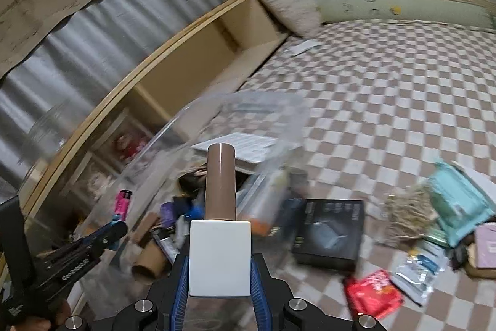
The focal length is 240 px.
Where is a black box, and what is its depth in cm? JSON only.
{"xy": [331, 226], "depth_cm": 31.6}
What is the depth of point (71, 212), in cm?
73.5
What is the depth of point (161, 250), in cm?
32.1
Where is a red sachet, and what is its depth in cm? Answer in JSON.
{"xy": [373, 295], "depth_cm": 25.1}
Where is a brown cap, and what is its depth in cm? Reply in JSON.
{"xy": [220, 205], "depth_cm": 12.8}
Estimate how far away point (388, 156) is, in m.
0.360
